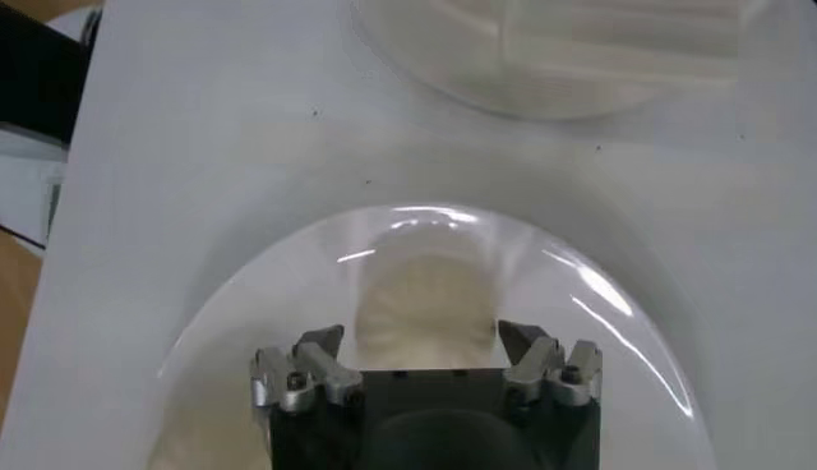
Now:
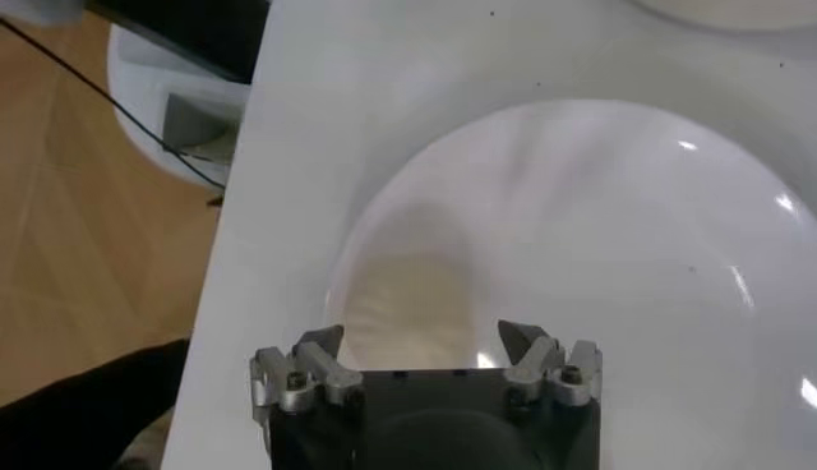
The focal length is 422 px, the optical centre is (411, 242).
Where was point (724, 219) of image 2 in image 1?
[558, 309]
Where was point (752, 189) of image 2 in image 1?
[577, 278]
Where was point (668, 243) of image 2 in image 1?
hidden
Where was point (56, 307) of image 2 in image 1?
out of view
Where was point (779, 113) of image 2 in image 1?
[598, 194]
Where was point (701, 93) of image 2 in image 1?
[524, 180]
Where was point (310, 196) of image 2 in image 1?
[127, 325]
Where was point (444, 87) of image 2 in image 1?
[267, 194]
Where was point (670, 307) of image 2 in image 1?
hidden
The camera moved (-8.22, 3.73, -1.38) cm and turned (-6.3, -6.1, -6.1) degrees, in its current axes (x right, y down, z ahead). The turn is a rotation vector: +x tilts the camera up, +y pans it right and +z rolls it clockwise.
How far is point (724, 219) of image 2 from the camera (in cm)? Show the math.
In image 1: (558, 309)
Lens distortion: small
Without the rotation = (558, 309) rotated by (6.3, 6.1, 6.1) degrees = (602, 282)
Parallax in x = 602 - 724 = -122 px
Pixels from centre = 602 - 411 = 191 px
Depth = (focal length * move right - pixels from centre * move ahead) / parallax = (422 * (-8.22) - 191 * (-1.38)) / (-122) = (-3468.84 - (-263.58)) / (-122) = -3205.26 / (-122) = 26.3 cm
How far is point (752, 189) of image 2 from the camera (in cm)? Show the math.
In image 1: (577, 278)
Lens distortion: small
Without the rotation = (577, 278) rotated by (6.3, 6.1, 6.1) degrees = (628, 253)
Parallax in x = 628 - 752 = -124 px
Pixels from centre = 628 - 411 = 217 px
Depth = (focal length * move right - pixels from centre * move ahead) / parallax = (422 * (-8.22) - 217 * (-1.38)) / (-124) = (-3468.84 - (-299.46)) / (-124) = -3169.38 / (-124) = 25.6 cm
